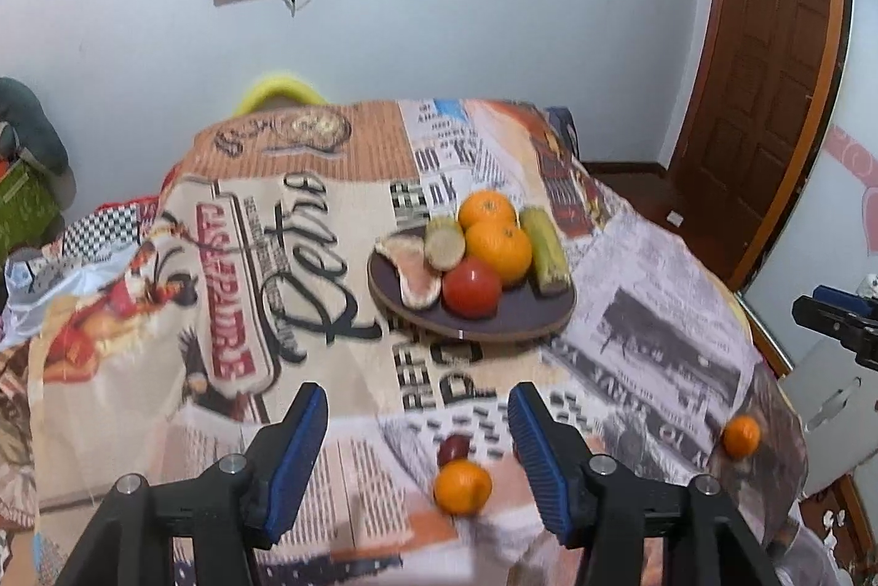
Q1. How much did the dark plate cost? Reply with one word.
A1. Unknown

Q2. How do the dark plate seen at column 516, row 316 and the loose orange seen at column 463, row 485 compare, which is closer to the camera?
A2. loose orange

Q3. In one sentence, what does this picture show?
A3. A robot gripper reaches over a table with a newspaper-style printed cover, where a dark plate of fruit sits and a few more fruits lie loose.

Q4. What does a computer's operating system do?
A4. It manages the computer's hardware and lets other programs run on it.

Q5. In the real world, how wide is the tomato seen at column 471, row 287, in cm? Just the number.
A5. 4.8

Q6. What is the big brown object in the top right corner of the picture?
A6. It is a wooden door.

